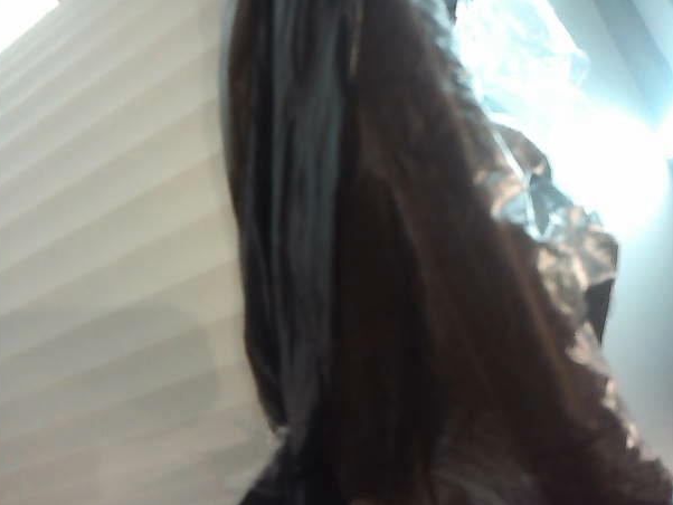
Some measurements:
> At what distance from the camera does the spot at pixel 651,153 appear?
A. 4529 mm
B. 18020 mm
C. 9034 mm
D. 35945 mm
A
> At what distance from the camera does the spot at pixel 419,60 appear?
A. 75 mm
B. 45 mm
A
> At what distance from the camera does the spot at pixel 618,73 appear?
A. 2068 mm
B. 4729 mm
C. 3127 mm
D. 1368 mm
B
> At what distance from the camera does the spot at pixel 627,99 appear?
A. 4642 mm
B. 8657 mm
A
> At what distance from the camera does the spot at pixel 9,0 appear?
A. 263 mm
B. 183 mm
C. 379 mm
C
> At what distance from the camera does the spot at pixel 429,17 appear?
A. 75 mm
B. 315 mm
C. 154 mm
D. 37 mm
A
